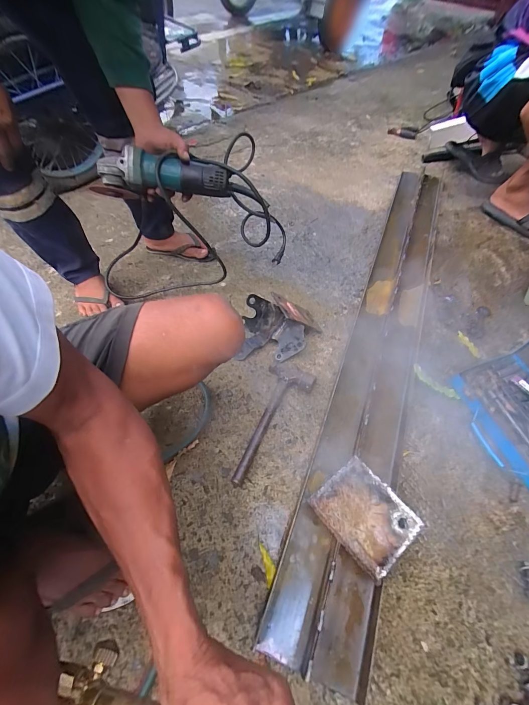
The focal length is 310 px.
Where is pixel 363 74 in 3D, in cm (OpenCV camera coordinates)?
(52.2, -146.9, 163.1)

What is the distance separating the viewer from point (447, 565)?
49.9cm

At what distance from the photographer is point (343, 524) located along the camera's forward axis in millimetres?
486

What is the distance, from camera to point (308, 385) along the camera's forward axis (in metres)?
0.648

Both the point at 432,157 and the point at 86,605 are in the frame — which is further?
the point at 432,157

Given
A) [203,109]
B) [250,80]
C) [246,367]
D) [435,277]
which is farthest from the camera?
[203,109]

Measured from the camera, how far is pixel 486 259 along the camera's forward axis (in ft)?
2.860

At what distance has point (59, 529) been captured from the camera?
48.0cm

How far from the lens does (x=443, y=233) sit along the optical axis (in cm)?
92.0

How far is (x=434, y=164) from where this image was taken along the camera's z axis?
3.643 ft

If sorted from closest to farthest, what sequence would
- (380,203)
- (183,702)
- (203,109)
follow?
(183,702), (380,203), (203,109)

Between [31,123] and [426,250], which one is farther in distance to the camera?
[31,123]

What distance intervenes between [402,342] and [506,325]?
0.911ft

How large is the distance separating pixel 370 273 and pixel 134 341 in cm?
69.2

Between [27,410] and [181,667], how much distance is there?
0.234m

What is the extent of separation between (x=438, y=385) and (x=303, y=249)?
1.859 ft

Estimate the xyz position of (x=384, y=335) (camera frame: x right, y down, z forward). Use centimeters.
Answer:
(28.2, -4.0, 72.5)

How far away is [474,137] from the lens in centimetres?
111.1

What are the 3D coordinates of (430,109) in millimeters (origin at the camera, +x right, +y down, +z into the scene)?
(683, -1003, 1270)

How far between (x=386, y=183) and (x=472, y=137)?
1.126 ft

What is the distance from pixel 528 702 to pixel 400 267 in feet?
2.690

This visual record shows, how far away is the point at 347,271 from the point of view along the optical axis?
0.887m

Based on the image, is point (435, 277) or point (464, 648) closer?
point (464, 648)
